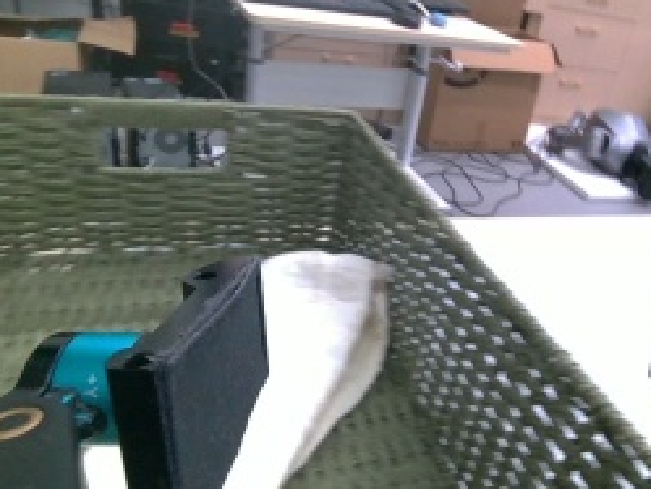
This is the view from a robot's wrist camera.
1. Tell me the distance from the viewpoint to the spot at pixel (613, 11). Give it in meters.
2.8
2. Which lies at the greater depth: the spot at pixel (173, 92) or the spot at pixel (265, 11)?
spot at pixel (173, 92)
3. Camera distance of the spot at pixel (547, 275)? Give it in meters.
0.5
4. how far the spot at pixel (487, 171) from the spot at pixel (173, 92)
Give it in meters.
1.3
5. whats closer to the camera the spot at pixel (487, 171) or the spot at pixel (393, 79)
spot at pixel (393, 79)
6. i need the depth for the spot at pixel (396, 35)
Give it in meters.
1.5
